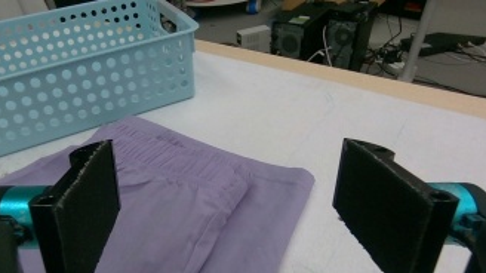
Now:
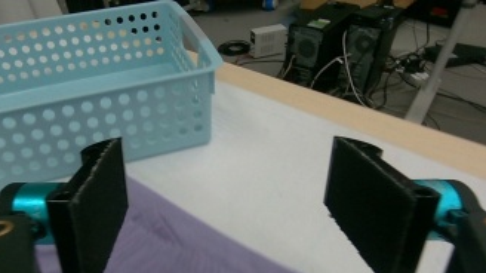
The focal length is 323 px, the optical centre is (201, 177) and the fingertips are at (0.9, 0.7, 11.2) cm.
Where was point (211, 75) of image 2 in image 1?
[191, 35]
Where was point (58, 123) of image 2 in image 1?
[59, 86]
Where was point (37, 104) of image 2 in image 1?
[41, 68]
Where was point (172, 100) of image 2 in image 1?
[150, 62]
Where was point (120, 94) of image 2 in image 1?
[107, 58]
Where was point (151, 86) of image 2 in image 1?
[133, 50]
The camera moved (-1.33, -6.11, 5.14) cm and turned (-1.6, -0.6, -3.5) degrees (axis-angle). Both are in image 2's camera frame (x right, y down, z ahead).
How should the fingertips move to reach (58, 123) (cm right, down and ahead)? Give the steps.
In image 1: (59, 86)
Lens distortion: small
Without the rotation = (59, 86) rotated by (1.6, 0.6, 3.5) degrees = (68, 68)
Shift in y = 68 - 123 = -55 px
Pixels from centre = 68 - 177 = -109 px
Depth = (focal length * move down - pixels from centre * move ahead) / shift = (323 * (-6.11) - (-109) * 5.14) / (-55) = (-1973.53 - (-560.26)) / (-55) = -1413.27 / (-55) = 25.7 cm
Right of the camera = (x - centre x) * depth / focal length = (58 - 201) * 25.7 / 323 = -11.4 cm
Down from the camera = (y - centre y) * depth / focal length = (123 - 177) * 25.7 / 323 = -4.3 cm
From the fingertips = (right, down, depth) - fingertips = (-11.4, -4.3, 25.7) - (0.9, 0.7, 11.2) = (-12.3, -5.0, 14.5) cm
Between the fingers? no
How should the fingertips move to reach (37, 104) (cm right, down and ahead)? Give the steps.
In image 1: (41, 68)
Lens distortion: small
Without the rotation = (41, 68) rotated by (1.6, 0.6, 3.5) degrees = (51, 49)
Shift in y = 49 - 104 = -55 px
Pixels from centre = 49 - 177 = -128 px
Depth = (focal length * move down - pixels from centre * move ahead) / shift = (323 * (-6.11) - (-128) * 5.14) / (-55) = (-1973.53 - (-657.92)) / (-55) = -1315.61 / (-55) = 23.9 cm
Right of the camera = (x - centre x) * depth / focal length = (37 - 201) * 23.9 / 323 = -12.1 cm
Down from the camera = (y - centre y) * depth / focal length = (104 - 177) * 23.9 / 323 = -5.4 cm
From the fingertips = (right, down, depth) - fingertips = (-12.1, -5.4, 23.9) - (0.9, 0.7, 11.2) = (-13.0, -6.1, 12.7) cm
Between the fingers? no
